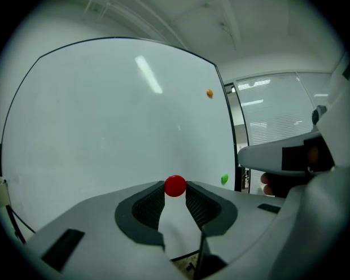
Would the surface at <188, 134> be farther from the viewpoint than the whiteboard @ <106, 121>? Reply YES or NO.
Answer:
YES
Need to know the nearer one: the surface at <150, 160> or the red magnet @ <174, 186>.
Answer:
The red magnet @ <174, 186>
So how far away from us is the surface at <113, 101> in this picture?
Answer:
Approx. 6.5 inches
Would you say the surface at <144, 127> or the surface at <127, 159> is farther from the camera?
Answer:
The surface at <144, 127>
What depth would a depth sensor at the camera report for the surface at <142, 155>?
Answer:
Approx. 6.9 inches
